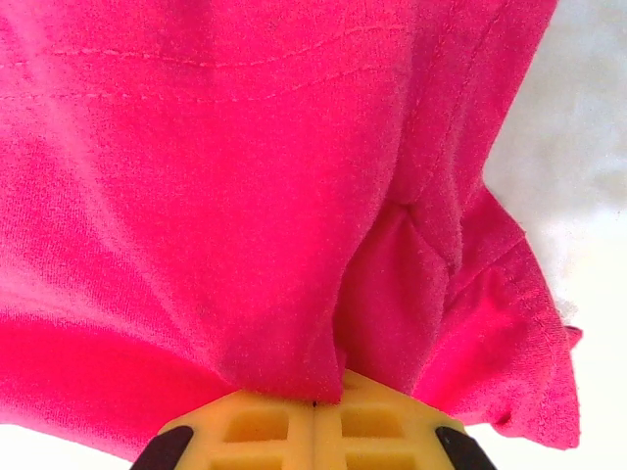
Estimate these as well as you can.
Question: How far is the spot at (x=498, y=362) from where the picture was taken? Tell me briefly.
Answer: The distance between the lens and the spot at (x=498, y=362) is 4.8 inches.

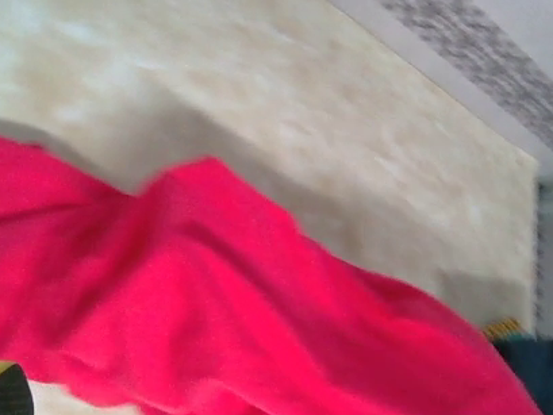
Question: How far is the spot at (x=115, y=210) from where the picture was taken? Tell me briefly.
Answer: The distance between the lens and the spot at (x=115, y=210) is 12.7 inches.

